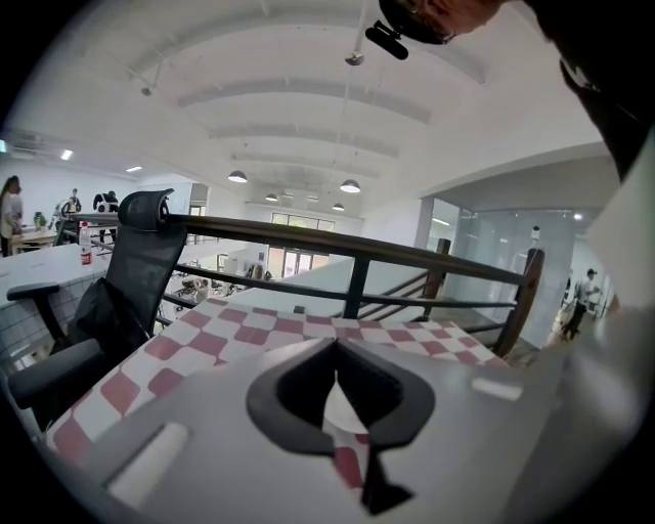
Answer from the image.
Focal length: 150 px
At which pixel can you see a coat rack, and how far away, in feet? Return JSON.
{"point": null, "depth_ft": null}
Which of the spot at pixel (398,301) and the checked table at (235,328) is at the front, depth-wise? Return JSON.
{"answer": "checked table at (235,328)"}
